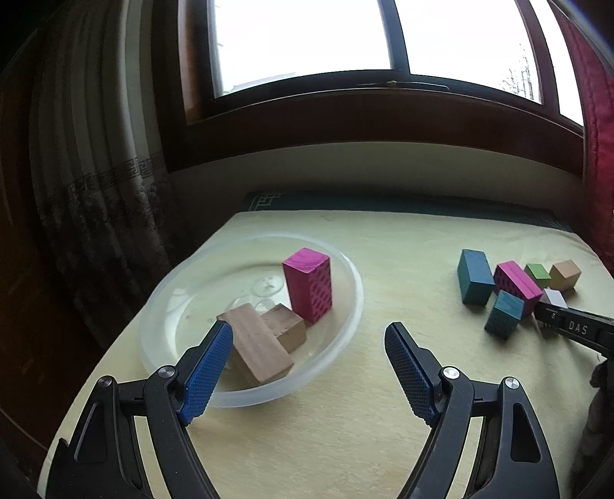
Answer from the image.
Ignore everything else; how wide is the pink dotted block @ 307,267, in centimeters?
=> 3.8 centimeters
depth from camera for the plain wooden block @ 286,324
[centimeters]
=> 17.8 centimeters
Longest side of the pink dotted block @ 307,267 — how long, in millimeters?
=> 69 millimeters
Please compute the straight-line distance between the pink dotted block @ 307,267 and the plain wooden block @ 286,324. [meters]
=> 0.048 meters
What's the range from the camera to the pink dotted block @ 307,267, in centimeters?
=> 18.7 centimeters
